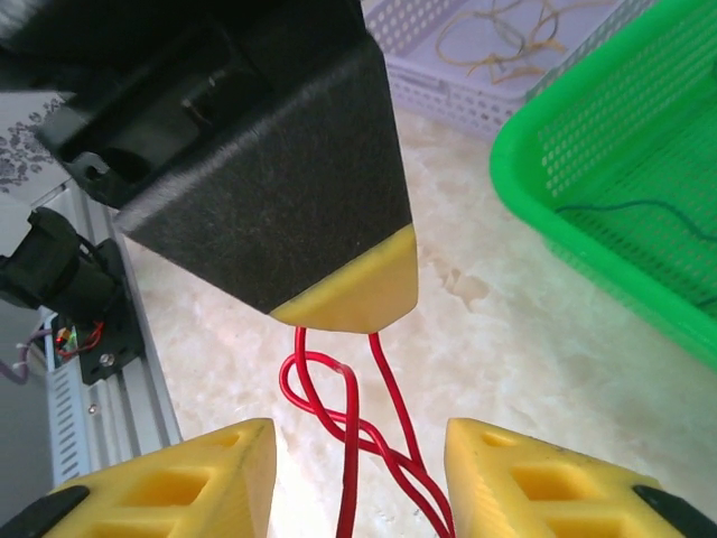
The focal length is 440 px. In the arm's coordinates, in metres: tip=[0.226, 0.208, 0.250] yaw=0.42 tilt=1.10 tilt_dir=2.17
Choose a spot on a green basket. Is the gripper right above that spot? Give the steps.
Green basket: pixel (606, 161)
Spot straight below the gripper: (481, 533)
Gap right in the picture: about 0.150 m
Gap up in the picture: about 0.267 m
Picture right, in the arm's axes = (cos(yaw), sin(yaw)) = (cos(0.42), sin(0.42)) = (0.913, 0.408)
Picture up, in the arm's axes = (-sin(yaw), cos(yaw)) = (-0.408, 0.913)
Move = gap right * picture right + gap up * picture up = 0.150 * (0.913, 0.408) + 0.267 * (-0.408, 0.913) = (0.028, 0.305) m
New position = tip + move = (0.226, 0.208) + (0.028, 0.305) = (0.254, 0.513) m
Length of the move = sqrt(0.028^2 + 0.305^2) = 0.306 m
Lined up (within 0.02 m)? 0.306 >= 0.02, so no
